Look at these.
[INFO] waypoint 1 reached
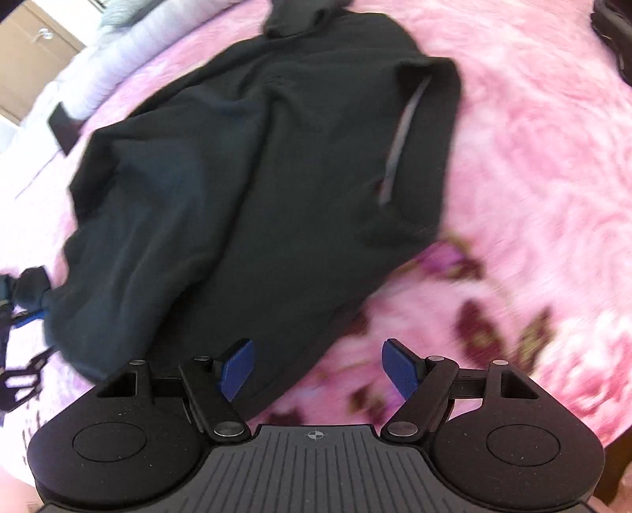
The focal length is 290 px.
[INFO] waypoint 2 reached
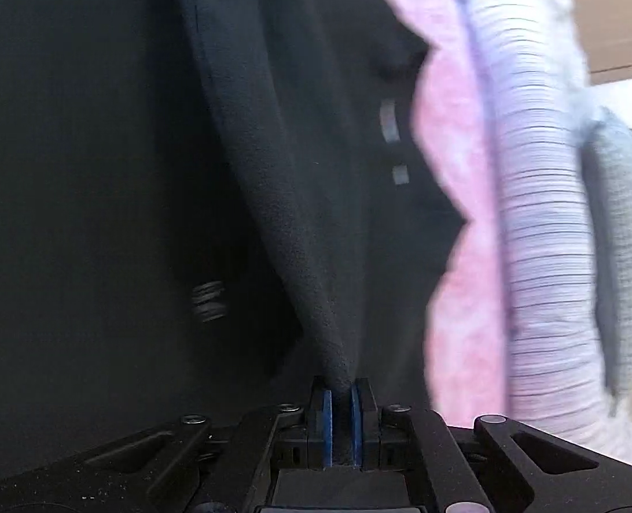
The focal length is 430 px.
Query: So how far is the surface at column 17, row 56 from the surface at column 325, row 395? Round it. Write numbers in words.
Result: Fourteen centimetres.
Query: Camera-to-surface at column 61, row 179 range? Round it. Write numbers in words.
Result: Eleven centimetres.
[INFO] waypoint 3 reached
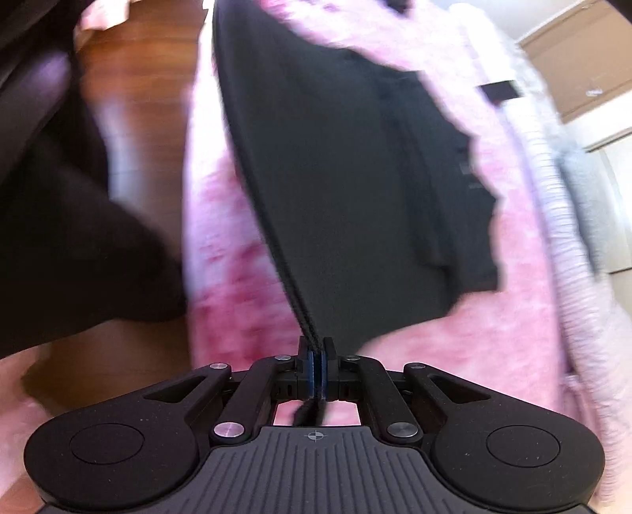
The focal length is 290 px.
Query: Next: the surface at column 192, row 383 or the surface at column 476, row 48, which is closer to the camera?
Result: The surface at column 192, row 383.
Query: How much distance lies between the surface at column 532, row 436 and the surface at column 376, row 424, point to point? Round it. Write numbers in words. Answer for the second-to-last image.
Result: Four centimetres.
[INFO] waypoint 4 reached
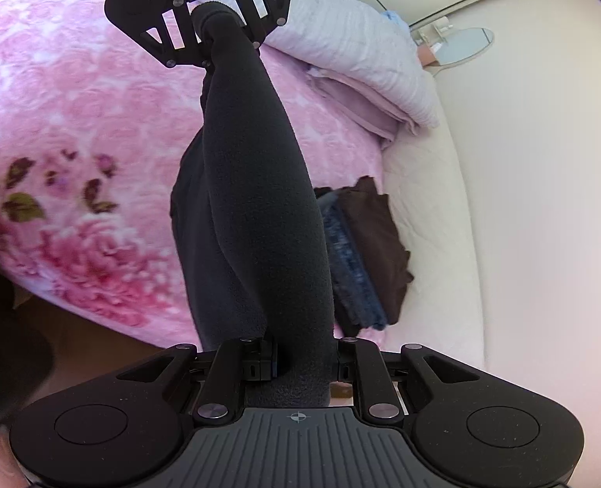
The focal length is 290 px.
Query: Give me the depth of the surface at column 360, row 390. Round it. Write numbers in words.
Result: Six centimetres.
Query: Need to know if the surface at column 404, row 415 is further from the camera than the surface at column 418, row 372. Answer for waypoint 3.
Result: No.
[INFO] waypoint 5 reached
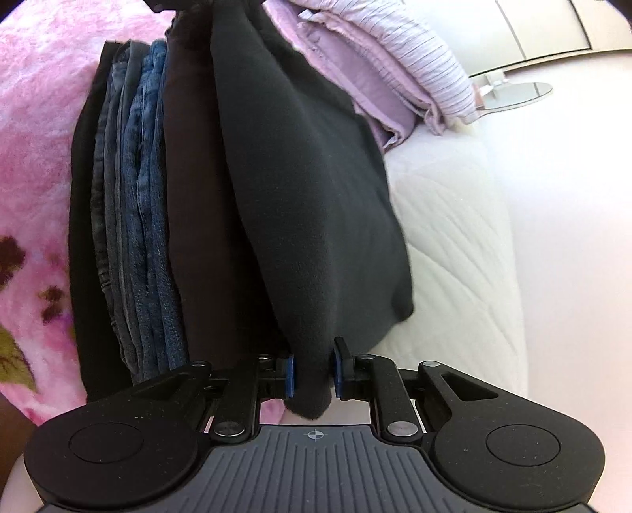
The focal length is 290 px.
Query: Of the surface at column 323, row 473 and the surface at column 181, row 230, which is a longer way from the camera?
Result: The surface at column 181, row 230.
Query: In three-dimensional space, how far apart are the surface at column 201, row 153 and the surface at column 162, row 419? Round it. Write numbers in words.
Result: Eleven centimetres.
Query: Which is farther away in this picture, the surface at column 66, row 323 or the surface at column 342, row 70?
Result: The surface at column 342, row 70.
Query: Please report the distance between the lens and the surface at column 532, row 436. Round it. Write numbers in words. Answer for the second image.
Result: Eight centimetres.
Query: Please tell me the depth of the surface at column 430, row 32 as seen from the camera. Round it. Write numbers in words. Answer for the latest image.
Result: Fifty-one centimetres.
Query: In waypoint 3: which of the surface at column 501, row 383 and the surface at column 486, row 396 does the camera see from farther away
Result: The surface at column 501, row 383.
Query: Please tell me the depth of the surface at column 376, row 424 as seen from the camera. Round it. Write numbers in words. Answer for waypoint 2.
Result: Nine centimetres.
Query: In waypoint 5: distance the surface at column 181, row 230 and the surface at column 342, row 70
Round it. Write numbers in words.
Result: Seventy-three centimetres.
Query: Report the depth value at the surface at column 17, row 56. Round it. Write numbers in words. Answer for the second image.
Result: Ten centimetres.
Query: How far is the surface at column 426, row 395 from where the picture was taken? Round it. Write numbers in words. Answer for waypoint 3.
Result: Seven centimetres.
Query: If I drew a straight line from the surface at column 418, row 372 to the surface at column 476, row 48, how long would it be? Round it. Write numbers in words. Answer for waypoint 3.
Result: One hundred two centimetres.
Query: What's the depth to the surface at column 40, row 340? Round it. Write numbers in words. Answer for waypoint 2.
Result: Eleven centimetres.
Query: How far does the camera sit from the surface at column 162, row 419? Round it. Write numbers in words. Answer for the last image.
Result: Five centimetres.
